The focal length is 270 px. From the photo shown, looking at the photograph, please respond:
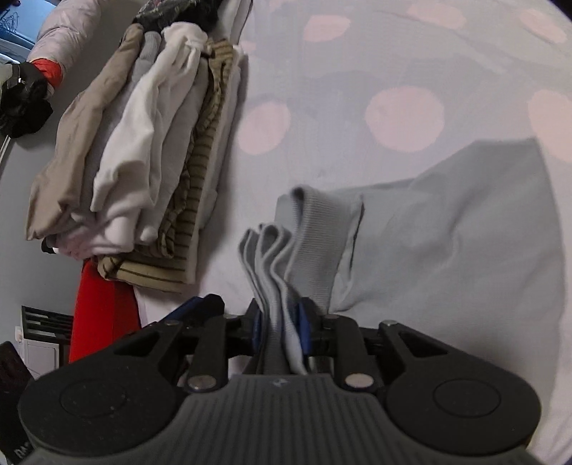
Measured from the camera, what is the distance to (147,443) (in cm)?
3.3

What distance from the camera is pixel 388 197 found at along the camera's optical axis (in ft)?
0.492

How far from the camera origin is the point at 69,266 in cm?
102.0

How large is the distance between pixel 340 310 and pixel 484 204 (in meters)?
0.106

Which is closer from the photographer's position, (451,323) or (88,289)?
(451,323)

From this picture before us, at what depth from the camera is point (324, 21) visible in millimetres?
264

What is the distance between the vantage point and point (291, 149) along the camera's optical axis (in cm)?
24.0

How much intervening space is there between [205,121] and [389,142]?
18.3 centimetres

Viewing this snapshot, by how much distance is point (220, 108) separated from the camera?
10.56 inches

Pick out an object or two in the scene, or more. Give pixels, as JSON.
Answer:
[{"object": "pale grey-blue garment", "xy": [446, 229]}]

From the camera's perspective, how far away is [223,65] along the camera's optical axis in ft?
0.905

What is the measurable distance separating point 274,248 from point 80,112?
22.7 cm

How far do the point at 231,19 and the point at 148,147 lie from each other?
0.343 m

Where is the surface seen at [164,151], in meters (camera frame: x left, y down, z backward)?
(0.106, -0.079, -0.213)

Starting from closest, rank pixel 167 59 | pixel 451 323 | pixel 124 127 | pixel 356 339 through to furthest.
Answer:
pixel 356 339 → pixel 451 323 → pixel 124 127 → pixel 167 59

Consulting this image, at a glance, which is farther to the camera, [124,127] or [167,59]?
[167,59]

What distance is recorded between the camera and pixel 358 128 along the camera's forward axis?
20.6 centimetres

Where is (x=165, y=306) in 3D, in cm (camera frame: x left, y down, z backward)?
(13.7, 7.8, -28.2)
